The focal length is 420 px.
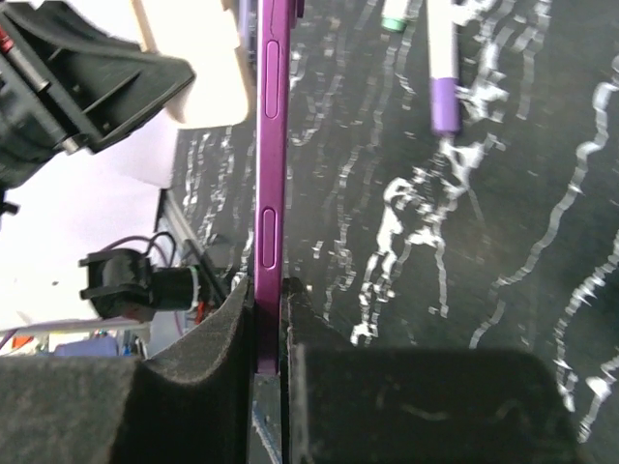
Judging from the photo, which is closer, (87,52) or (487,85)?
(487,85)

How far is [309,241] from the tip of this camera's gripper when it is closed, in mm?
211

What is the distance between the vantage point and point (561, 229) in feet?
0.614

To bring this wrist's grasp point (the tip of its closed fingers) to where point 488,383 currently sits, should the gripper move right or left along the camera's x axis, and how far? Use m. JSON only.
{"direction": "right", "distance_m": 0.028}

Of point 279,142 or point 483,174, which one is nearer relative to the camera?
point 279,142

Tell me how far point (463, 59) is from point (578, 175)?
0.307 feet

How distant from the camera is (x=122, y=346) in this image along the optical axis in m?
1.001

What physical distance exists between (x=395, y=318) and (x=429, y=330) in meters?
0.029

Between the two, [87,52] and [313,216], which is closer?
[87,52]

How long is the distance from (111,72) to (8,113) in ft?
0.284

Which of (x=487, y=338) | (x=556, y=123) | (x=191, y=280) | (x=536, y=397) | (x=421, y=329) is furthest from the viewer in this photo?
(x=191, y=280)

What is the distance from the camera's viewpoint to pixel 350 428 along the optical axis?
0.101ft

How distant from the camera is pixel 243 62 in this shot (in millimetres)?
242

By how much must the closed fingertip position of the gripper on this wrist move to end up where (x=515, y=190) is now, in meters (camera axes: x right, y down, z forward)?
(0.113, -0.039, 0.058)

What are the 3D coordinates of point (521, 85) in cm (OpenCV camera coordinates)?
(10.2, -7.1, 20.6)

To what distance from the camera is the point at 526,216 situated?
20.1 centimetres

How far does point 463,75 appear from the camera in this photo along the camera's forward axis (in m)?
0.234

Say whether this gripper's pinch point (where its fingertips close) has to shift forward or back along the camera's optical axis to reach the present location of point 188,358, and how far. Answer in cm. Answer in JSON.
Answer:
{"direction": "back", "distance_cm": 7.3}

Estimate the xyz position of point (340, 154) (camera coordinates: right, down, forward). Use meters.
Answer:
(0.024, -0.060, 0.326)

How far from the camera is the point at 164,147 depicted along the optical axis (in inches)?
30.22

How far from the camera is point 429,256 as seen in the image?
248 millimetres

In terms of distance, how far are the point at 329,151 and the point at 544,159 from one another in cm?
17.4

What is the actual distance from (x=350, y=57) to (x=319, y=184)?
0.330 feet

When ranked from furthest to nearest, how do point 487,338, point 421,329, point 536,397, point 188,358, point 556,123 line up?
point 421,329, point 487,338, point 556,123, point 188,358, point 536,397

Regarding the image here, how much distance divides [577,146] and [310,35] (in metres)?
0.262

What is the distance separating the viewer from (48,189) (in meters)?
0.711

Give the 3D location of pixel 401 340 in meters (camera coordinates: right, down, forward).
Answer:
(0.057, 0.068, 0.264)
